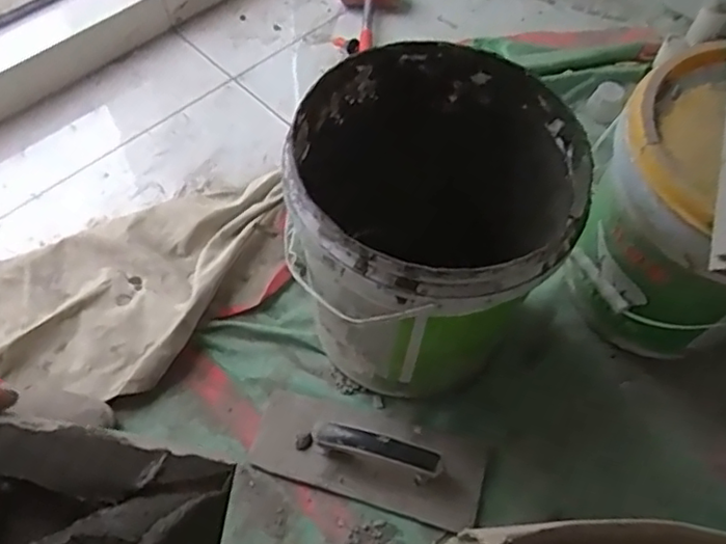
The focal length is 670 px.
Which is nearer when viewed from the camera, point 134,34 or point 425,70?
point 425,70

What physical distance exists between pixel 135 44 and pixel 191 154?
0.30 m

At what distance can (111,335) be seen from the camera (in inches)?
37.45

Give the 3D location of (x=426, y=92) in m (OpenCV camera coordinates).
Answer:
(0.079, -0.224, 0.840)

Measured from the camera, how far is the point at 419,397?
3.093ft

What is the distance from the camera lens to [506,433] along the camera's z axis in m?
0.91

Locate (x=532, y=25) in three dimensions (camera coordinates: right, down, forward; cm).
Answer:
(40.4, -58.8, 160.1)

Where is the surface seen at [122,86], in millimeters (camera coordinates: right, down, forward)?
(-457, -352, 1273)

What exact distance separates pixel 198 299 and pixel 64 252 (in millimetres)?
243

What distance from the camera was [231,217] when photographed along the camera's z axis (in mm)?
1072

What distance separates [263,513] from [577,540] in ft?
1.25

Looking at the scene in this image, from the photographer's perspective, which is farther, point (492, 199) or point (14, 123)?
point (14, 123)

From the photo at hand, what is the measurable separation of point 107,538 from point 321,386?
0.59 metres

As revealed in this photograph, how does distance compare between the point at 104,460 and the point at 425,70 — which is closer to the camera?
the point at 104,460

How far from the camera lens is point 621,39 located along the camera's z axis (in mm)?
1357

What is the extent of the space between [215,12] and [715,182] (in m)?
1.01

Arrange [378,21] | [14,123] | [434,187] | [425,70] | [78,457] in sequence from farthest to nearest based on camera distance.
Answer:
1. [378,21]
2. [14,123]
3. [434,187]
4. [425,70]
5. [78,457]

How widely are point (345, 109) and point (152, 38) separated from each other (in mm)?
693

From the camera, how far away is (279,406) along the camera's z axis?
915 millimetres

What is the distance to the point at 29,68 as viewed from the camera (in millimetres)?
1238

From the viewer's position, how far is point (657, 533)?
0.66m

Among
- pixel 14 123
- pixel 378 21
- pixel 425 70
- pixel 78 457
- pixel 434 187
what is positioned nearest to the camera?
pixel 78 457

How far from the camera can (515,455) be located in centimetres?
90.2
